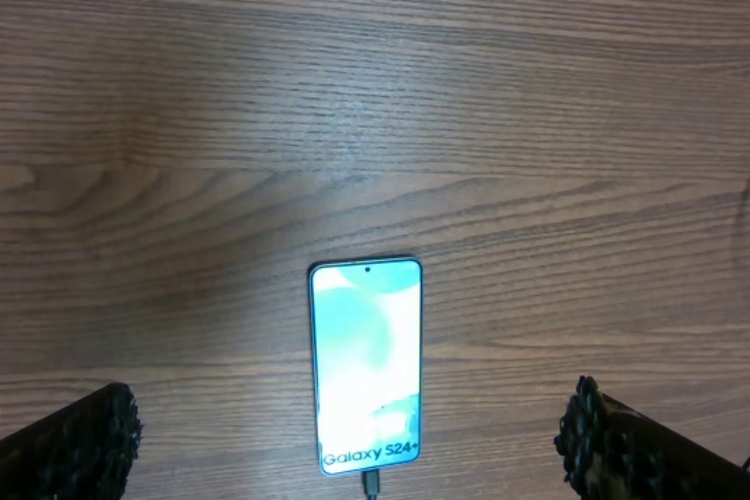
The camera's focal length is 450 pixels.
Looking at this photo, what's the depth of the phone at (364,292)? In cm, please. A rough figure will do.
Close to 29 centimeters.
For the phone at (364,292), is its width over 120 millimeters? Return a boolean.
False
